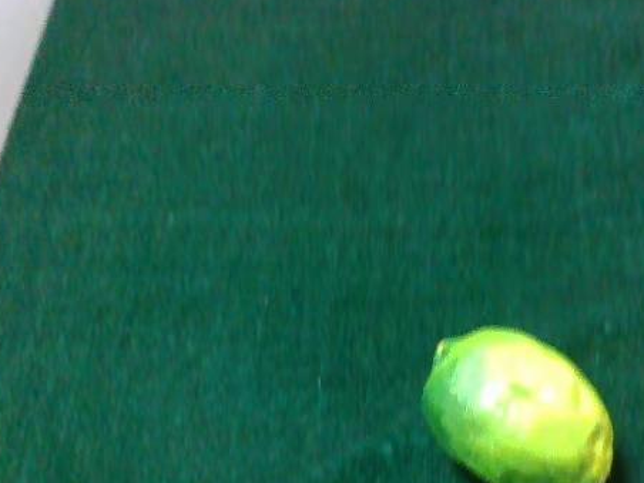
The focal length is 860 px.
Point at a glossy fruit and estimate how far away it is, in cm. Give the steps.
Position in the image: (515, 412)
Endpoints: (435, 353), (606, 479)
Size in the image = √((606 − 435)² + (479 − 353)²) = 212 px
Real size ≈ 8.8 cm
Depth = focal length × real size ÷ size in the image = 860 × 8.8 ÷ 212 = 35.7 cm
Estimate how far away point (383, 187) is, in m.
0.472
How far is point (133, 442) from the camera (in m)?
0.400
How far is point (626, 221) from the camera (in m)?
0.455
